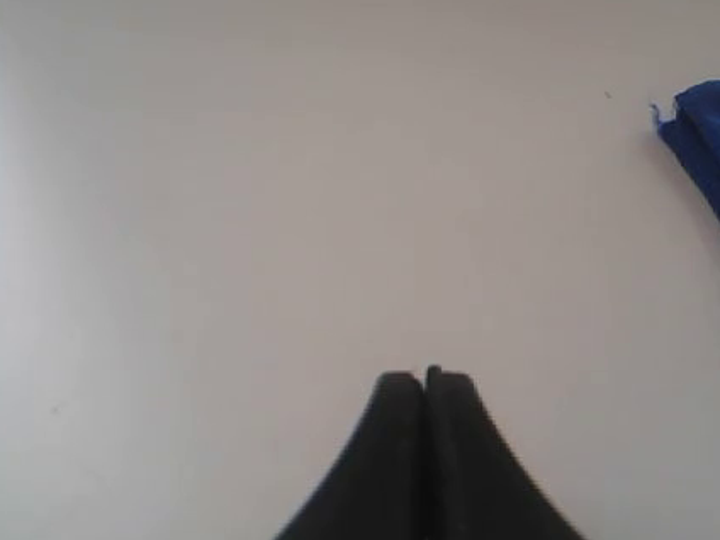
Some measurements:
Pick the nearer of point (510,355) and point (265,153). point (510,355)
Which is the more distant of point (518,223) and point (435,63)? point (435,63)
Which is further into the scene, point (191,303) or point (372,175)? point (372,175)
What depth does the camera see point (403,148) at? 37.1 cm
